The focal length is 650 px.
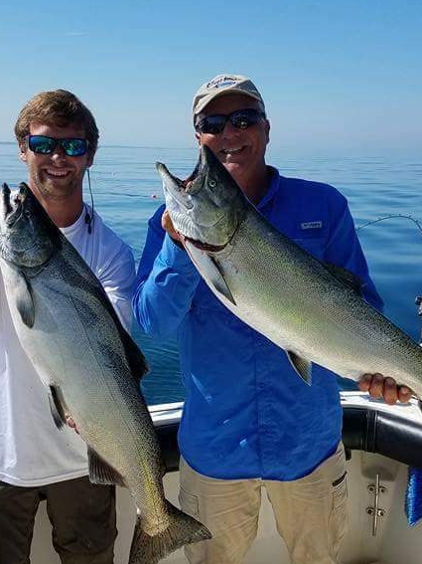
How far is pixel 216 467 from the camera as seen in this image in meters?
2.76

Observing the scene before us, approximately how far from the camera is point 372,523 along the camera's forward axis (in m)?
4.34

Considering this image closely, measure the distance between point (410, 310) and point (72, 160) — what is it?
823 centimetres

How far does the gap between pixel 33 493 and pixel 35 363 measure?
32.6 inches

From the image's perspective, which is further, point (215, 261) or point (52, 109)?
point (52, 109)

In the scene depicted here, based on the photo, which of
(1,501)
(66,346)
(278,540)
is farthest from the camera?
(278,540)

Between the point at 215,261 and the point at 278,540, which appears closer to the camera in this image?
the point at 215,261

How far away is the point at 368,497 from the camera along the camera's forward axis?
4327mm

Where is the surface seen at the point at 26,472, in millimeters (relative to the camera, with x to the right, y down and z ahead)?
(-775, 800, 2650)

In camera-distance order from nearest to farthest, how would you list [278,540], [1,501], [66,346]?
[66,346]
[1,501]
[278,540]

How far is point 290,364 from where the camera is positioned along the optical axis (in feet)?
8.85

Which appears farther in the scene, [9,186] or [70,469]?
[70,469]

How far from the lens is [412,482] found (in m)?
3.88

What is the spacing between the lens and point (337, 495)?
2.87 meters

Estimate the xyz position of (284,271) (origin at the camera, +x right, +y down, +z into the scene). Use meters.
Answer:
(0.26, -0.04, 2.30)

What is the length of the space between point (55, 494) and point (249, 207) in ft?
5.08

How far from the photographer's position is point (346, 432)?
400 cm

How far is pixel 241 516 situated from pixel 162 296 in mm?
1078

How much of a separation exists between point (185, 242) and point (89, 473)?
91 cm

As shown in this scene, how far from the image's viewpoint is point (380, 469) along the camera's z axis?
167 inches

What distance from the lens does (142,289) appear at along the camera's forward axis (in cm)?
260

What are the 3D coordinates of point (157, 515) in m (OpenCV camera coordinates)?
(-0.20, 0.88, 2.38)

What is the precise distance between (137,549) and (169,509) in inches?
8.2
